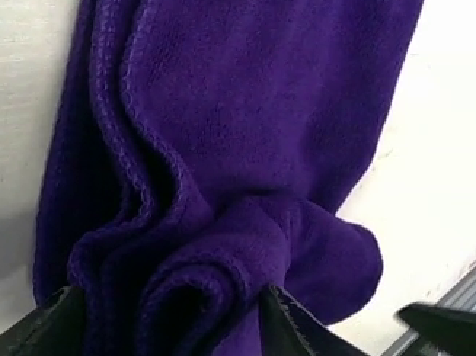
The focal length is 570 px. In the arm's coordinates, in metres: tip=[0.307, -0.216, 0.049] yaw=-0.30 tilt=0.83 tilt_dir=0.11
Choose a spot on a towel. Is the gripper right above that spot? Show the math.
Towel: pixel (268, 63)
Spot straight below the gripper: (167, 287)
Gap right in the picture ≈ 0.069 m
Gap up in the picture ≈ 0.039 m
Picture right, in the arm's axes = (cos(yaw), sin(yaw)) = (cos(-0.30), sin(-0.30)) = (0.955, -0.296)
Picture up, in the arm's axes = (-sin(yaw), cos(yaw)) = (0.296, 0.955)
Move = gap right × picture right + gap up × picture up = 0.069 × (0.955, -0.296) + 0.039 × (0.296, 0.955) = (0.077, 0.017) m
New position = tip + move = (0.307, -0.216) + (0.077, 0.017) = (0.384, -0.199) m
Distance to move = √(0.077² + 0.017²) = 0.079 m
Lined up (within 0.02 m)? 0.079 ≥ 0.02, so no
